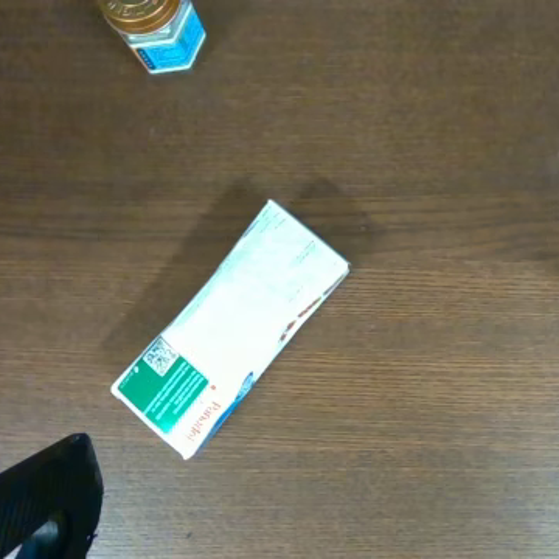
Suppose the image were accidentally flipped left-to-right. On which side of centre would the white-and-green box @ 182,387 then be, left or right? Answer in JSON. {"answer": "right"}
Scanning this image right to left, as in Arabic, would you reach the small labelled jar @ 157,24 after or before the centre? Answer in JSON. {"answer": "after"}
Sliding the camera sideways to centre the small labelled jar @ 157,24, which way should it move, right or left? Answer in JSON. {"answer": "left"}
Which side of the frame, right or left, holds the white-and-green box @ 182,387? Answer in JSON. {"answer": "left"}
